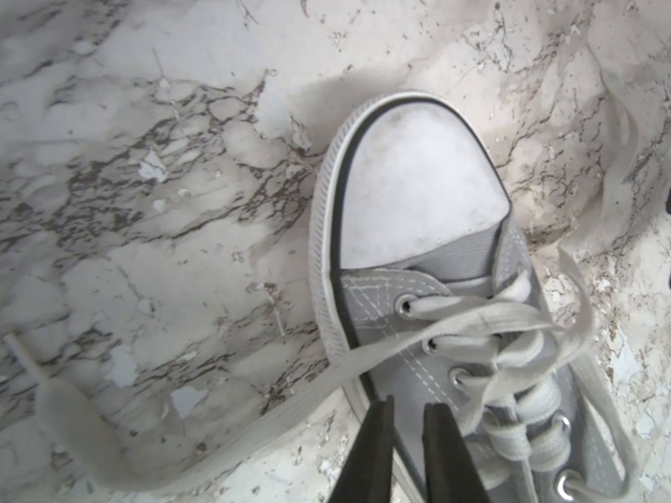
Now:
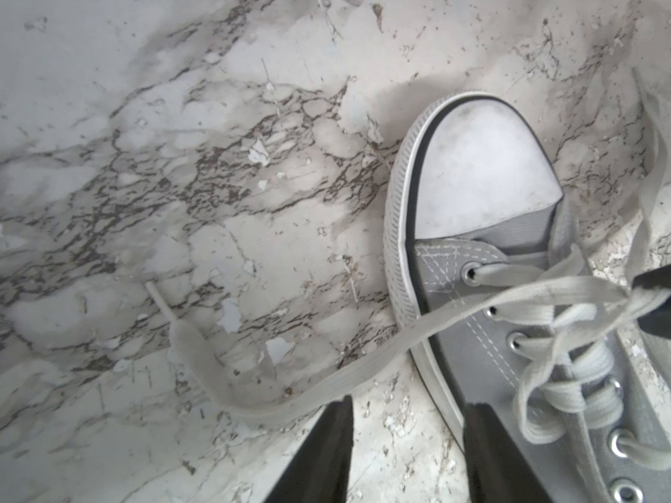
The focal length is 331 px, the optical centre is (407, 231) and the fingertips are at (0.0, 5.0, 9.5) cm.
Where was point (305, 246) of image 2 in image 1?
[217, 276]
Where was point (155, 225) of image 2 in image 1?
[12, 263]
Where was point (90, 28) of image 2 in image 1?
out of view
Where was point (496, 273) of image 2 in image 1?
[434, 306]
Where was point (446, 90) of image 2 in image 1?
[381, 87]
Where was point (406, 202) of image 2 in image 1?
[329, 226]
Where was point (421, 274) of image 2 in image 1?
[349, 309]
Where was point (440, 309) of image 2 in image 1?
[373, 345]
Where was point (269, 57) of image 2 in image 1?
[162, 46]
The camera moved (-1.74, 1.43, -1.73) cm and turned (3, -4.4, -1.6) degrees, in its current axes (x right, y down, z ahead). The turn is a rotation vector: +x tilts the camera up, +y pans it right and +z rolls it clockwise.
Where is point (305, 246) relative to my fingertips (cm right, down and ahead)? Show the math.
In image 1: (217, 276)
Lens distortion: small
With the camera's turn undone = (217, 276) rotated by (-3, 4.4, 1.6) degrees = (247, 287)
Parallax in x = 247 - 305 = -58 px
Pixels from centre = 247 - 407 = -160 px
Depth = (focal length * move right - pixels from centre * move ahead) / parallax = (331 * (-1.74) - (-160) * (-1.73)) / (-58) = (-575.94 - 276.8) / (-58) = -852.74 / (-58) = 14.7 cm
Right of the camera = (x - centre x) * depth / focal length = (305 - 407) * 14.7 / 331 = -4.5 cm
Down from the camera = (y - centre y) * depth / focal length = (246 - 231) * 14.7 / 331 = 0.7 cm
From the fingertips = (right, down, depth) - fingertips = (-4.5, 0.7, 14.7) - (0.0, 5.0, 9.5) = (-4.5, -4.3, 5.2) cm
Between the fingers? no
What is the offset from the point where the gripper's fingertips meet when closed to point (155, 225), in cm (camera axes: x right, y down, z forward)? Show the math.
In image 1: (12, 263)
Lens distortion: small
With the camera's turn undone = (12, 263) rotated by (-3, 4.4, 1.6) degrees = (66, 267)
Parallax in x = 66 - 155 = -89 px
Pixels from centre = 66 - 407 = -341 px
Depth = (focal length * move right - pixels from centre * move ahead) / parallax = (331 * (-1.74) - (-341) * (-1.73)) / (-89) = (-575.94 - 589.93) / (-89) = -1165.87 / (-89) = 13.1 cm
Right of the camera = (x - centre x) * depth / focal length = (155 - 407) * 13.1 / 331 = -10.0 cm
Down from the camera = (y - centre y) * depth / focal length = (225 - 231) * 13.1 / 331 = -0.2 cm
From the fingertips = (right, down, depth) - fingertips = (-10.0, -0.2, 13.1) - (0.0, 5.0, 9.5) = (-10.0, -5.2, 3.6) cm
Between the fingers? no
